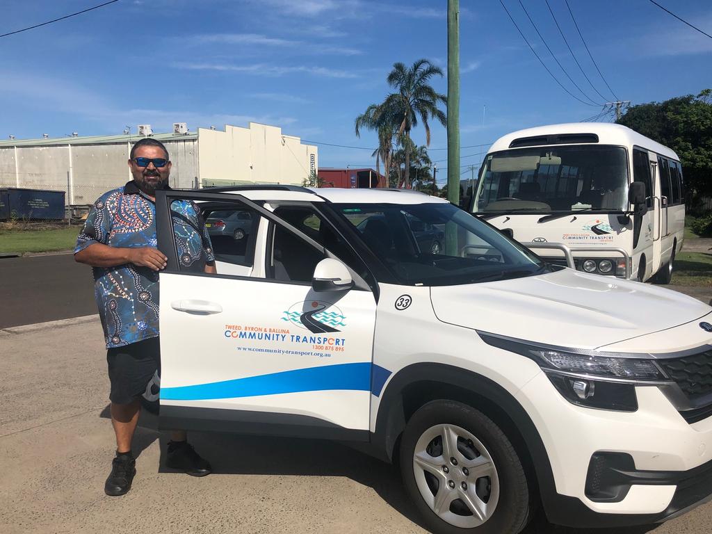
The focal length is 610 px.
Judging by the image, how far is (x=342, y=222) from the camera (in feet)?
11.5

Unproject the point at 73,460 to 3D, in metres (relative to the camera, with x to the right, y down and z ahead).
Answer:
(-1.89, 1.29, 4.05)

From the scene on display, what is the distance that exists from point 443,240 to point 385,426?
63.0 inches

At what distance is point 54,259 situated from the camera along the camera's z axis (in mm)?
16984

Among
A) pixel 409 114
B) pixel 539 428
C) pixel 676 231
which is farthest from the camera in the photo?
pixel 409 114

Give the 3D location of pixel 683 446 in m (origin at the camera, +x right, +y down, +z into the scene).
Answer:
(1.37, 0.75, 2.55)

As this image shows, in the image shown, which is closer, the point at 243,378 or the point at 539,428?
the point at 539,428

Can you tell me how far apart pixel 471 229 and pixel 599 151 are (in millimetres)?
4209

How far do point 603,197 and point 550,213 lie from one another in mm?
658

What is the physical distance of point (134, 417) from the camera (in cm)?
375

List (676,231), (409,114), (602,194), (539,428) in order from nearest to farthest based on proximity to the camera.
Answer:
(539,428) → (602,194) → (676,231) → (409,114)

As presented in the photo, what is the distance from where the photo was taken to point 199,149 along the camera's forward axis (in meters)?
46.1

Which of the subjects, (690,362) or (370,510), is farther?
(370,510)

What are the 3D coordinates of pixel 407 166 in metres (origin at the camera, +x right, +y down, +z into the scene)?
(3.40, -6.60, 39.91)

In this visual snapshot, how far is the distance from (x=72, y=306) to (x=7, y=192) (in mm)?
18924

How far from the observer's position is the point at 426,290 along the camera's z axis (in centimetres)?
312

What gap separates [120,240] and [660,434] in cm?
295

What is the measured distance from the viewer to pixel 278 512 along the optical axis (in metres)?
3.36

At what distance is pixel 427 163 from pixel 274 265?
4982 cm

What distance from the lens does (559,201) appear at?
7695 millimetres

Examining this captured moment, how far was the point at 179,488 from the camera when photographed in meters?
3.68

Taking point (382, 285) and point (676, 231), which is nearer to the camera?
point (382, 285)

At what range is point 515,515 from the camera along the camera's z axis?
8.93ft
